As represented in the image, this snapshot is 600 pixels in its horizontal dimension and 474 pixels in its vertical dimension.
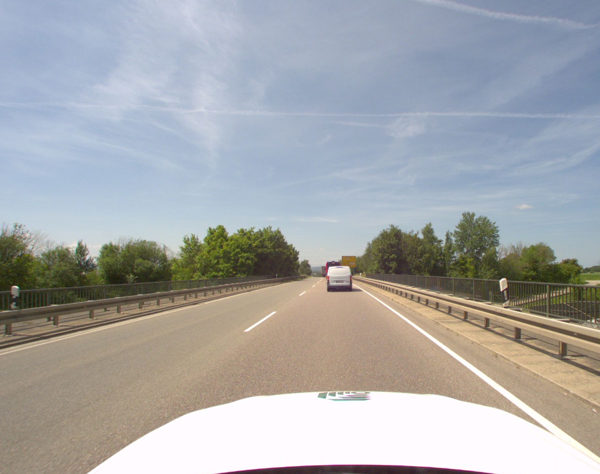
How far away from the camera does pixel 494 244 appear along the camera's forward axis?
62.3 m

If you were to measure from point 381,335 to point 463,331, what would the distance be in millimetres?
1891

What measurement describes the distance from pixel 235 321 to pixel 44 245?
159 feet

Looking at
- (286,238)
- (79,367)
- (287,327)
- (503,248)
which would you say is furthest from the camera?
(503,248)

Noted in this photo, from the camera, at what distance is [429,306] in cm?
1155

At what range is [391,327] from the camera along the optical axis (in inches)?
317

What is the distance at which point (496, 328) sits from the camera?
22.6 ft

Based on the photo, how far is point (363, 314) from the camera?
1061cm

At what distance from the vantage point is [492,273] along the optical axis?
58031mm

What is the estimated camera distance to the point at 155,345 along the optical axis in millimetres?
7091

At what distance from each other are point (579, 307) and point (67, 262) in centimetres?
4958

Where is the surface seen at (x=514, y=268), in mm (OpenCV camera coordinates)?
(46568, 6601, 63975)

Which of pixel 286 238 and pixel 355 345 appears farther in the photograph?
pixel 286 238

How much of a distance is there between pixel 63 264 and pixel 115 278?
47.1 feet

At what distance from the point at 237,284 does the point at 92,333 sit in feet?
54.1

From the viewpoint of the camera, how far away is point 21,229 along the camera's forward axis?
45.1 metres

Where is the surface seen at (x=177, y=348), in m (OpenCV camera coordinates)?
(-2.50, 2.31, 6.88)

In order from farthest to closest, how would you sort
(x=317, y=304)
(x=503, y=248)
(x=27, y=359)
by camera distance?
(x=503, y=248)
(x=317, y=304)
(x=27, y=359)

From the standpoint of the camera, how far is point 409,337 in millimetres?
6738

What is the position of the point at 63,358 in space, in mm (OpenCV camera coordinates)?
(-4413, 2292, 6510)

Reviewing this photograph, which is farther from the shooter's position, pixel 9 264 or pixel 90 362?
pixel 9 264

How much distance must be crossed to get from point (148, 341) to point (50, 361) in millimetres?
1791
